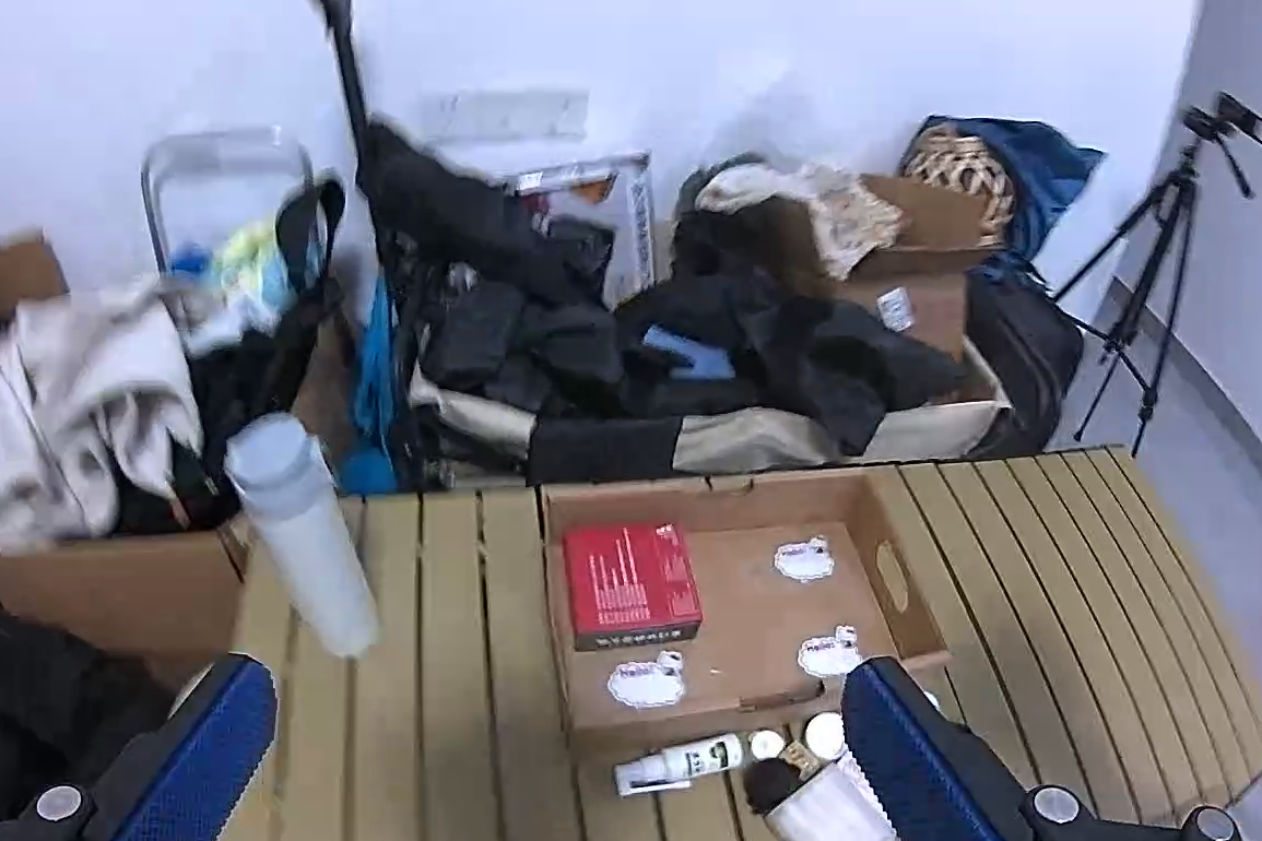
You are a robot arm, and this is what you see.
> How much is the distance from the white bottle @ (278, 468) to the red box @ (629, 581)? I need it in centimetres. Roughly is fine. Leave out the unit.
30
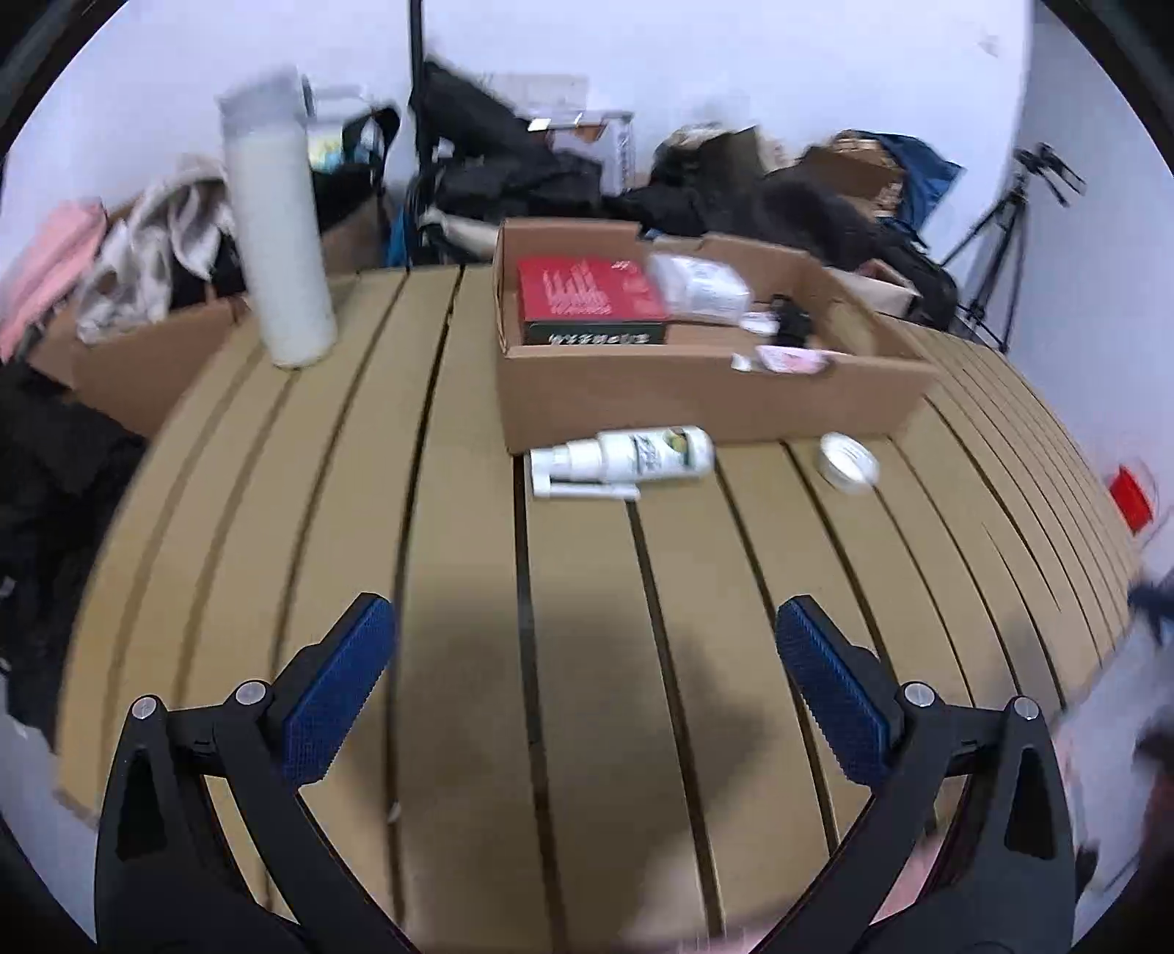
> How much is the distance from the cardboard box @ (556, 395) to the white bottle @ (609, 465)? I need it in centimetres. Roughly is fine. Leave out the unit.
4
